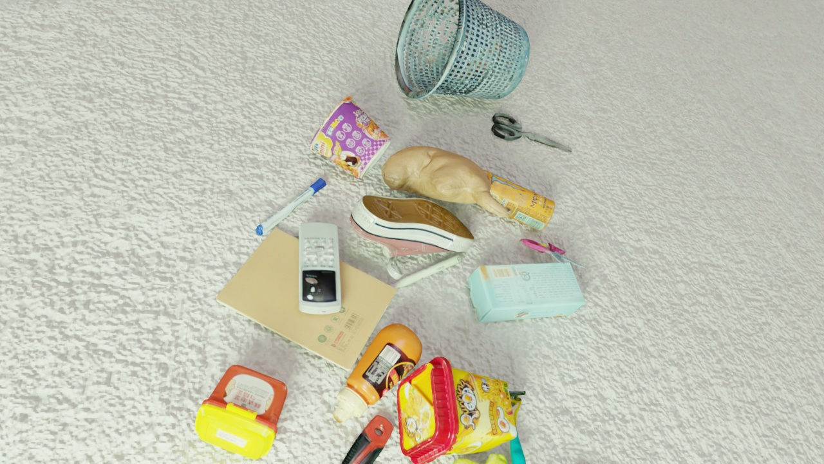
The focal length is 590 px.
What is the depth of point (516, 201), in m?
0.997
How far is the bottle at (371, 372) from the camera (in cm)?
77.5
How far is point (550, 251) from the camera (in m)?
0.965
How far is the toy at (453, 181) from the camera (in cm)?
94.4
